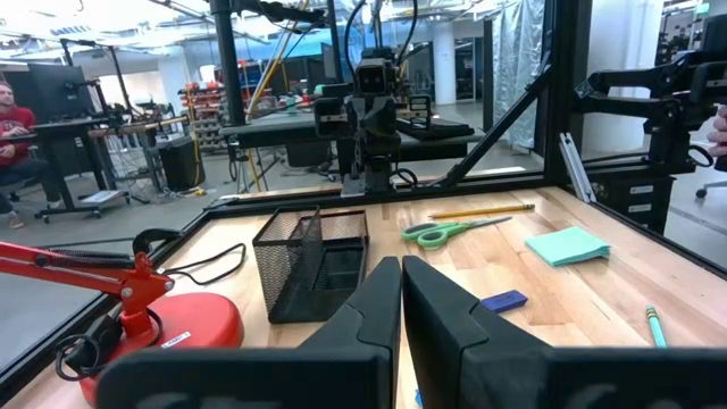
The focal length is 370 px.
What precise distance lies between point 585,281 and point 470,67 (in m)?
3.897

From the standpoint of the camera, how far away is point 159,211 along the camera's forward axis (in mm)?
2814

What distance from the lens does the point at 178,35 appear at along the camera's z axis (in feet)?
12.562

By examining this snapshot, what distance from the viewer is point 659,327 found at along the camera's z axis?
0.302 m

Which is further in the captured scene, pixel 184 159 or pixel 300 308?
pixel 184 159

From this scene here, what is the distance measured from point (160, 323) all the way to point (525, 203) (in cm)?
50.7

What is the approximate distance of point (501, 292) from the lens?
36.9 cm

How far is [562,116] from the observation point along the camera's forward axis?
67.1cm

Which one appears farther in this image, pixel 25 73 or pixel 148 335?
pixel 25 73

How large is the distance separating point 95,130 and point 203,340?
3709 millimetres

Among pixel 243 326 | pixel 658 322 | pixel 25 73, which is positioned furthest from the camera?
pixel 25 73

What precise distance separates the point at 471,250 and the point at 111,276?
37.7cm

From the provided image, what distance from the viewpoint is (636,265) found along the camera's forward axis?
1.260ft

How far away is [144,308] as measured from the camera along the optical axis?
1.116 feet

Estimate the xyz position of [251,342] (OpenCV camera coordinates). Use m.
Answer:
(-0.112, 0.131, 0.357)

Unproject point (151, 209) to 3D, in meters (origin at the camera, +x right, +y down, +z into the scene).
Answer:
(-1.679, 0.010, 2.854)

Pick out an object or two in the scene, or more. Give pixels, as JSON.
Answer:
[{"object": "organizer", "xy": [312, 261]}]

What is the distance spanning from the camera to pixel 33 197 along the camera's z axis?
11.260ft
